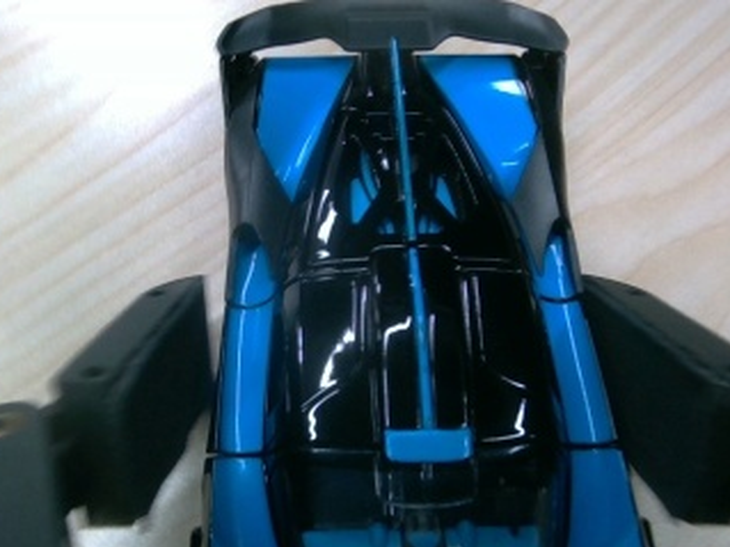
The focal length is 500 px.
What's the 3D distance the surface at 664,326 to the surface at 104,69? -> 146 millimetres
How much is the distance from the surface at 149,163 to the surface at 229,522? -> 90 millimetres
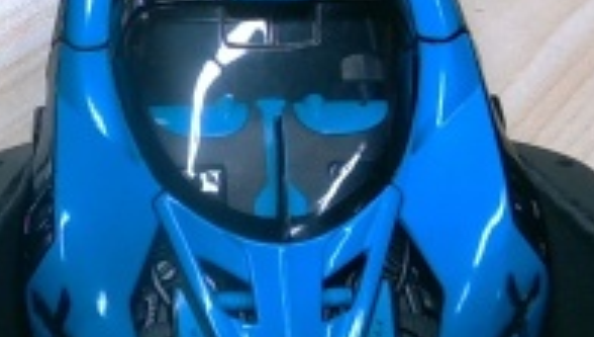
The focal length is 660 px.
What's the 3D distance the surface at 253,274 to the surface at 253,314? -> 4 millimetres
How much is the distance from the surface at 143,65 to the surface at 222,220? -> 22 millimetres
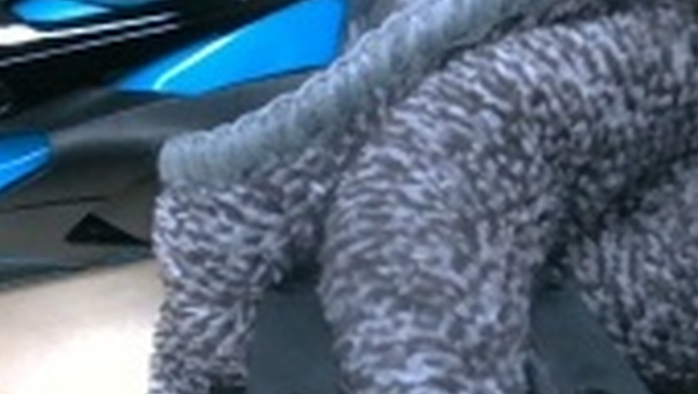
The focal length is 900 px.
What's the 3D distance the surface at 121,71 to the surface at 457,162? -> 54 millimetres
How much is the distance from the surface at 449,182 to the surface at 556,194? -> 11 millimetres
